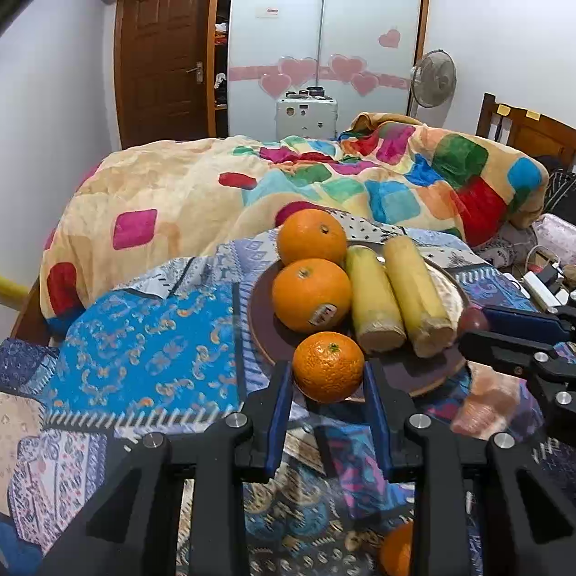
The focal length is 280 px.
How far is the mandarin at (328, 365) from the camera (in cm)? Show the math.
True span ≈ 3.2 cm
Edges: (322, 331), (336, 402)
Span in the image = √((336 − 322)² + (402 − 331)²) = 72 px
Depth = focal length × true span ÷ span in the image = 280 × 3.2 ÷ 72 = 12.4 cm
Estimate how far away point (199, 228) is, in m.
0.426
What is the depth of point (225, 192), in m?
0.481
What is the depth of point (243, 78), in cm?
140.0
